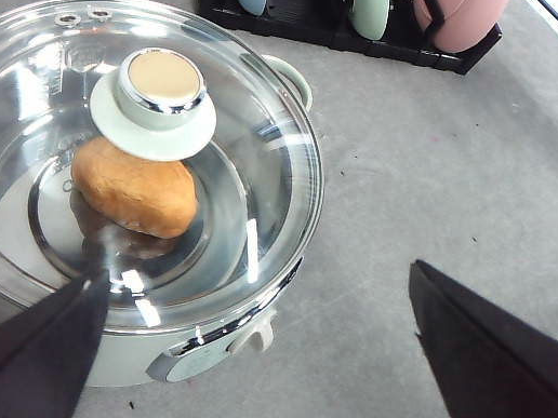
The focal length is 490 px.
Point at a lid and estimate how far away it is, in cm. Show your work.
Location: (4, 115)
Endpoints: (84, 268), (163, 5)
Size in the image = sqrt((163 - 84)^2 + (268 - 5)^2) = 275 px
Real size: about 20.4 cm
Distance from the camera = focal length * real size / size in the image = 490 * 20.4 / 275 = 36.3 cm
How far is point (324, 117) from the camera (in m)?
0.583
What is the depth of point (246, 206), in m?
0.416
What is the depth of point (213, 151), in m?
0.429
